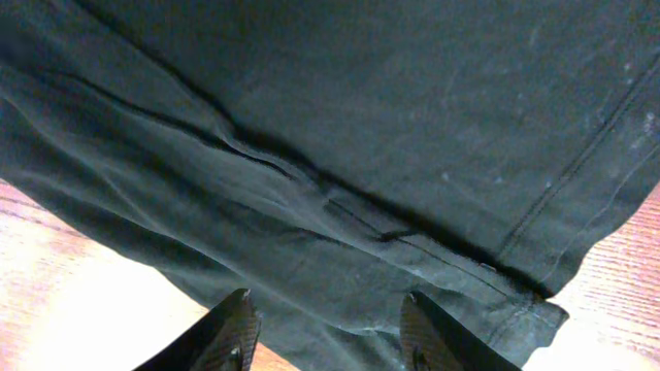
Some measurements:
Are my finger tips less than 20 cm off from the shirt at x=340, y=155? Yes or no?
yes
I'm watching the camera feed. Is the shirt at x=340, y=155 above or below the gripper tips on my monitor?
above
